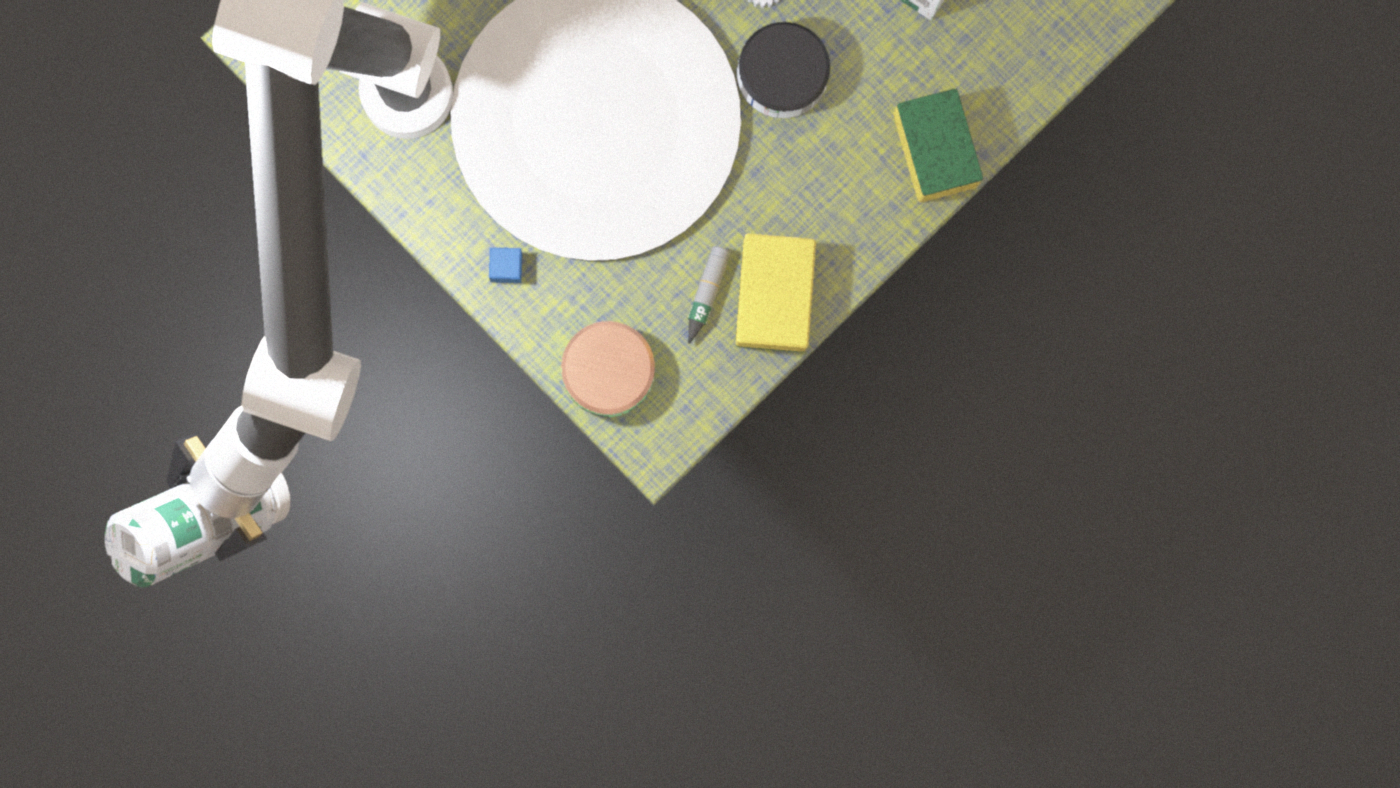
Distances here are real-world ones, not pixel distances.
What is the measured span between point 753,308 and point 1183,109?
92.9 centimetres

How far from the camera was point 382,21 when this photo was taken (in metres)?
1.901

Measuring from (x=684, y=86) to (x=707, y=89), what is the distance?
22 mm

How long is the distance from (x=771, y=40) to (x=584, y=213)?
9.25 inches

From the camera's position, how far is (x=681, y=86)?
219.4cm

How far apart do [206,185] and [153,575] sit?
105.8 cm

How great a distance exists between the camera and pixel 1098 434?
9.200 ft

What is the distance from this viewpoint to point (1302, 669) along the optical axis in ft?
9.120

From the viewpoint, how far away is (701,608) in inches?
108.99

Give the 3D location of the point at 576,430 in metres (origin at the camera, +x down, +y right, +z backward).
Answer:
(0.043, -0.146, -2.787)

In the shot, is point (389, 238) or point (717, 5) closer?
point (717, 5)

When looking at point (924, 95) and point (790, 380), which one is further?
point (790, 380)

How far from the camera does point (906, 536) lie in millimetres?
2784

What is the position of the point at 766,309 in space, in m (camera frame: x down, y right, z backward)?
(-0.077, 0.060, -2.141)

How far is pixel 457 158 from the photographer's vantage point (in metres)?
2.173

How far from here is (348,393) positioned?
1.753 metres

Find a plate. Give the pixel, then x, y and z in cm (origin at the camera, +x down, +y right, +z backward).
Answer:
(595,123), at (-25.2, -9.7, -219.1)

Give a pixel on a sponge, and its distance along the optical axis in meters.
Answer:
[937, 145], 2.163 meters
